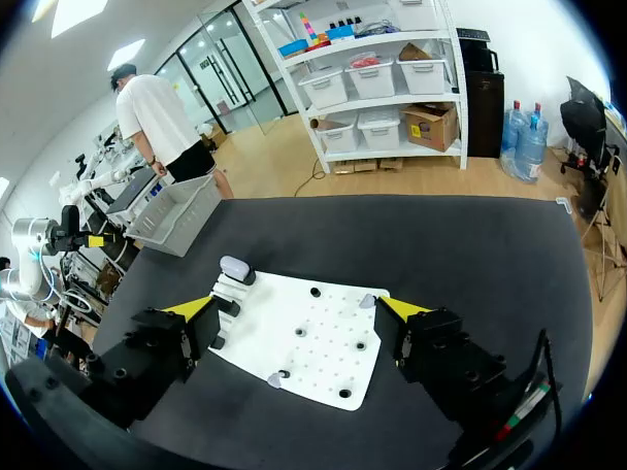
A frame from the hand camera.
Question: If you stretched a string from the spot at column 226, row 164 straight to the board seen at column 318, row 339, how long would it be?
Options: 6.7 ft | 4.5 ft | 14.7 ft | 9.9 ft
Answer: 9.9 ft

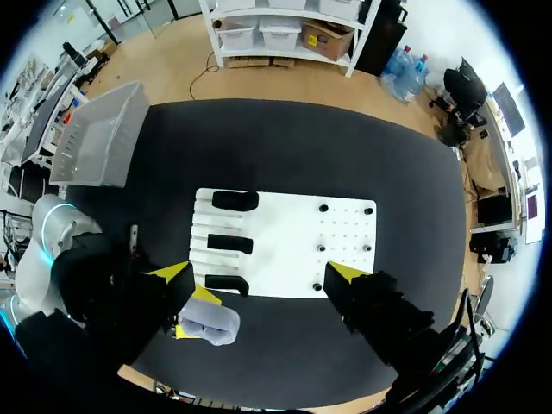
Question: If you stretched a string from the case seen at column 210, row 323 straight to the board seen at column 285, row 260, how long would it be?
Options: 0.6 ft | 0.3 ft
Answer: 0.6 ft

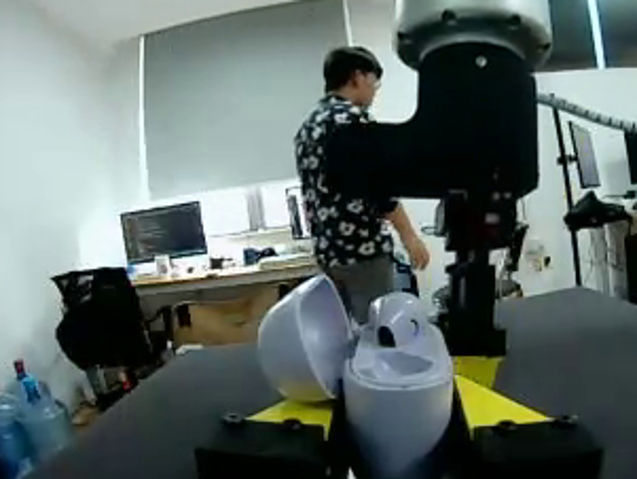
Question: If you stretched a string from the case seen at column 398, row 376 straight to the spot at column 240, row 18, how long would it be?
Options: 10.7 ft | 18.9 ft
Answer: 10.7 ft

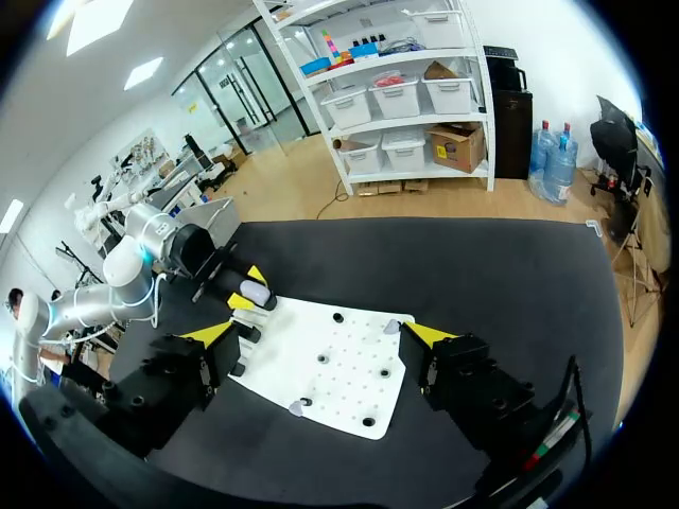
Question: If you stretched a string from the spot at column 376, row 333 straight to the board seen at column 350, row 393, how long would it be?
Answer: 0.3 ft

